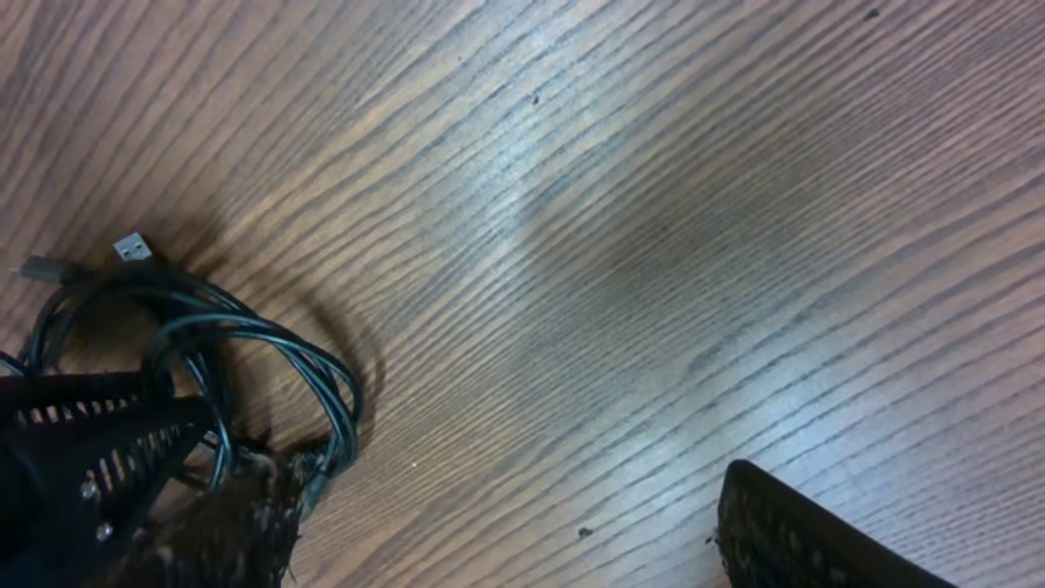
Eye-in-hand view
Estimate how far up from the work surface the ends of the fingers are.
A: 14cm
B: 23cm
A
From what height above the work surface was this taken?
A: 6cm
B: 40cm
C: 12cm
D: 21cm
D
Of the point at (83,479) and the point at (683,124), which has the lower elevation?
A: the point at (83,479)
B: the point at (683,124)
B
